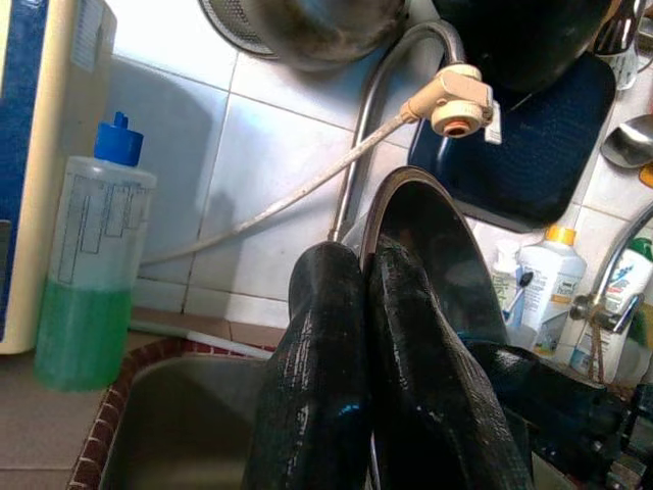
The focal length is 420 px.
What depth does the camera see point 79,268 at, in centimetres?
Somewhere near 28.7 centimetres.
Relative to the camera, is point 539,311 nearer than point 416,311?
no
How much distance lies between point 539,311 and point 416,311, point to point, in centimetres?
About 60.0 centimetres, straight-line.
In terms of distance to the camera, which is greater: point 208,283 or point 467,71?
point 208,283
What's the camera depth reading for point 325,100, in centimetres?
It's 49.9 centimetres away.
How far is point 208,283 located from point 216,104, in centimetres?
Approximately 21.1 centimetres.
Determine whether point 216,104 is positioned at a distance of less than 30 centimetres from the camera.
no
